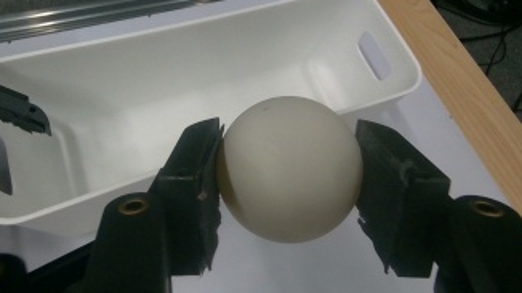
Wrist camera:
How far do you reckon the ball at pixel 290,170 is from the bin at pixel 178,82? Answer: 0.221 meters
